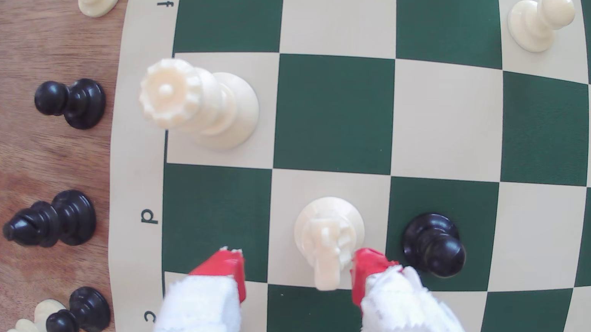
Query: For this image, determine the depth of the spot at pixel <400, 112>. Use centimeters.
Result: approximately 15 cm
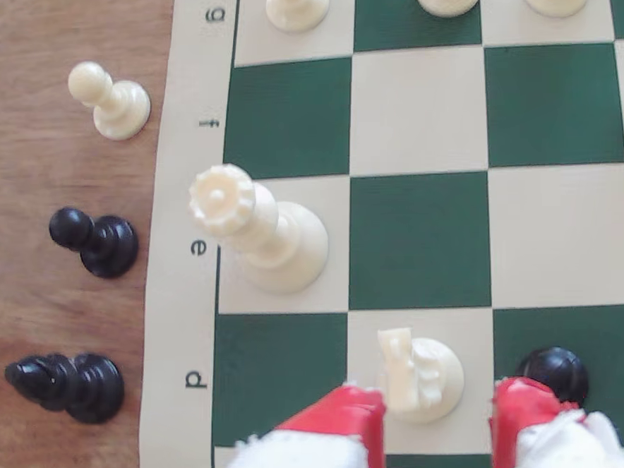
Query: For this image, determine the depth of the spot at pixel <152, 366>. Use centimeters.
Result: approximately 24 cm
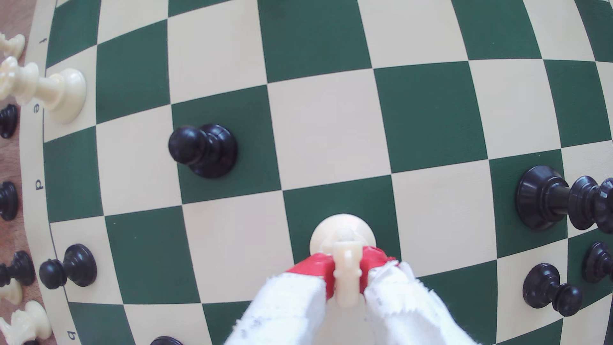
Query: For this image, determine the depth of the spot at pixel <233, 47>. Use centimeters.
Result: approximately 13 cm
